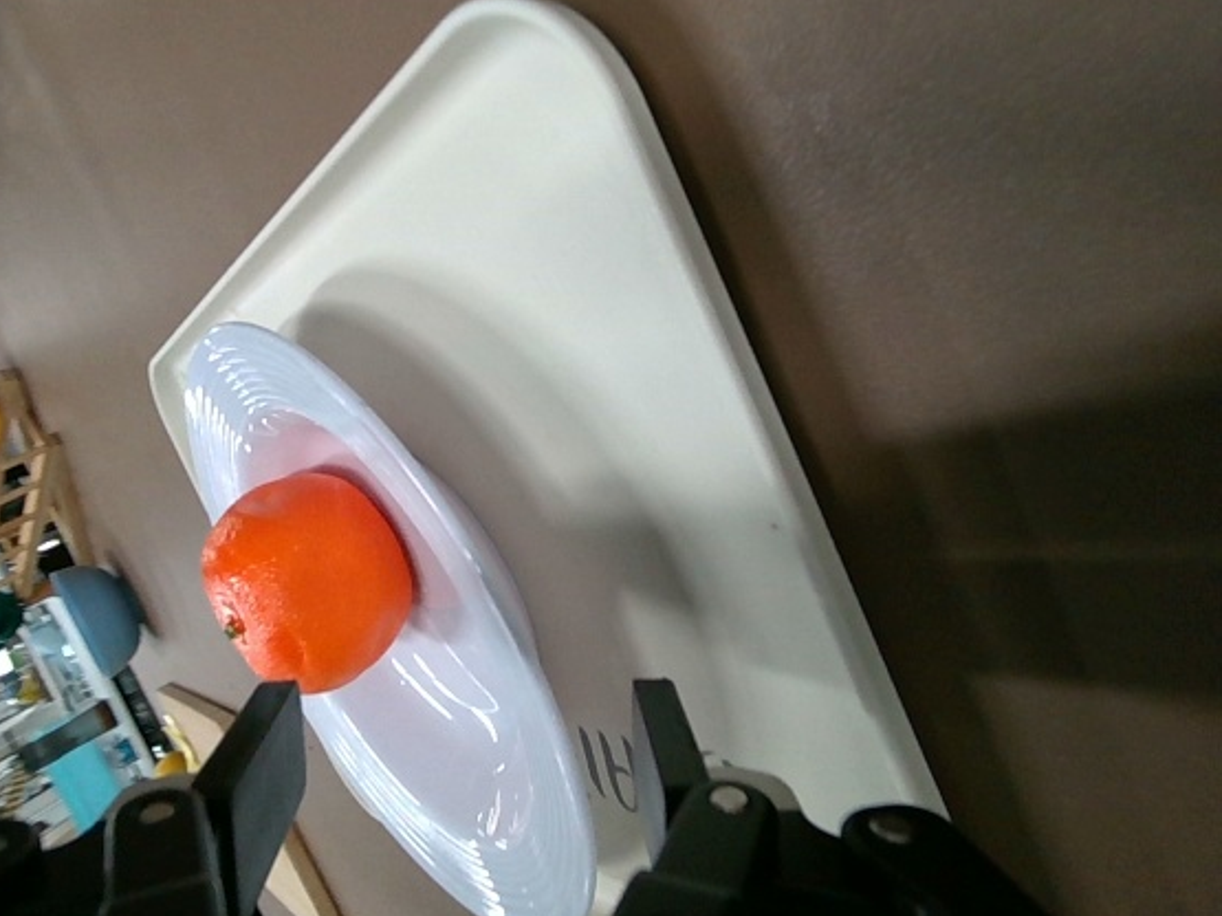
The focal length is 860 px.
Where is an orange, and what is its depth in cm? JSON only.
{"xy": [309, 584], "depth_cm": 26.9}
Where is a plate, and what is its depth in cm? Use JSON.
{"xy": [445, 740], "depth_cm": 30.8}
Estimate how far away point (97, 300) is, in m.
0.533
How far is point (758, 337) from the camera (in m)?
0.157
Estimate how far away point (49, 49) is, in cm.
40.8
